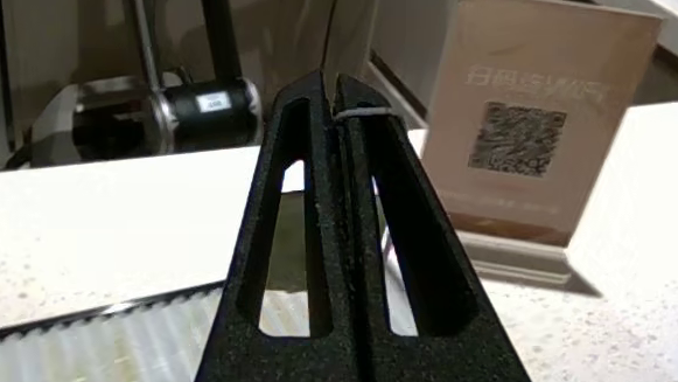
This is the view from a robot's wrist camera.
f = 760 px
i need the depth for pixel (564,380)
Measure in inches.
Maybe 15.8 inches.
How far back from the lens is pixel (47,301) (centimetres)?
37.9 centimetres, roughly.
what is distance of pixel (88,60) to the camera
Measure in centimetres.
The camera is 175.7 centimetres from pixel (88,60).
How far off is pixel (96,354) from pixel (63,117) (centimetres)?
147.4 centimetres or so.
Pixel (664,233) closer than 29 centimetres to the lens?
no
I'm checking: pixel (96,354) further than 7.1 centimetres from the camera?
yes
